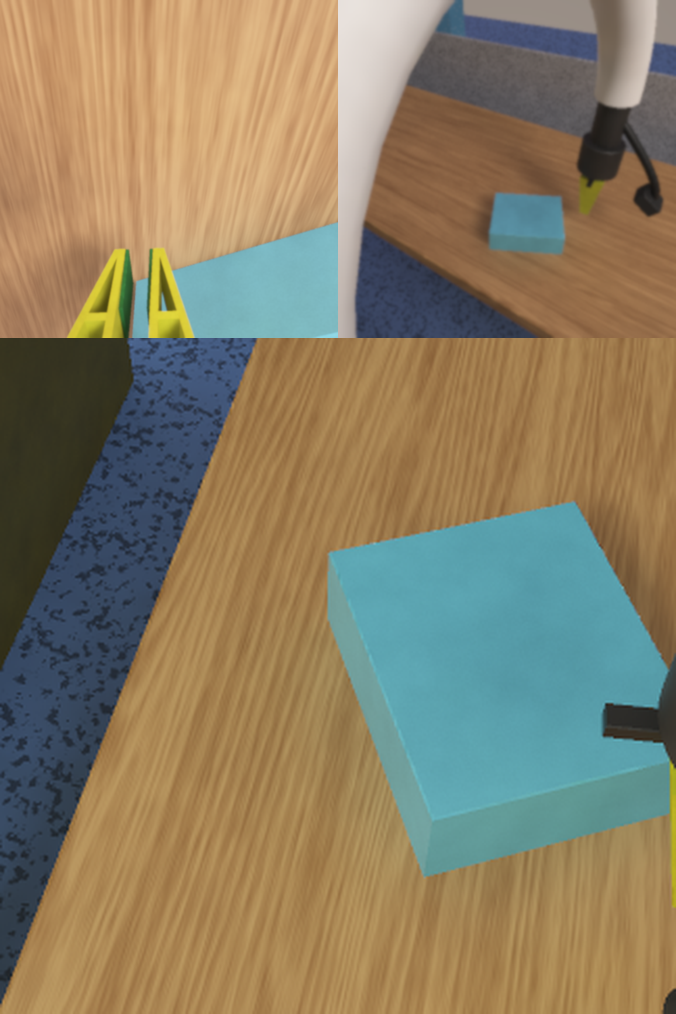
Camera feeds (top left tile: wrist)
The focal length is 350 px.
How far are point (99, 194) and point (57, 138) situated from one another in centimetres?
2.7

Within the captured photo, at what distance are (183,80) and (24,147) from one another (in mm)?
57

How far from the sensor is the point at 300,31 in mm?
95

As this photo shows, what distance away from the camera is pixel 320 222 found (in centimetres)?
14.0

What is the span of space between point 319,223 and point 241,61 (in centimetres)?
7.7

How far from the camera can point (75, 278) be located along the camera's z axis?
16.0cm

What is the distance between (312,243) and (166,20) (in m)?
0.10

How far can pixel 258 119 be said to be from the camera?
112 millimetres

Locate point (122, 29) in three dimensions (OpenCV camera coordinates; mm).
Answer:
(-12, -37, 95)

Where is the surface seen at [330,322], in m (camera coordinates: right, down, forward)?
(0.052, 0.049, 0.113)

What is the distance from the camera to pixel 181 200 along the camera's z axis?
132 mm

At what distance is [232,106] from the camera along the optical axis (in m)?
0.11

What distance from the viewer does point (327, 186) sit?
12.9cm

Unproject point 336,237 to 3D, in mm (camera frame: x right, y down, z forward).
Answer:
(64, 26, 134)

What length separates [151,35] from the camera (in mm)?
96

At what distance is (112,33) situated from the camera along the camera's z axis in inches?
3.75

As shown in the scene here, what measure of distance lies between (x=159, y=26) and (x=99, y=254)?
0.317 ft
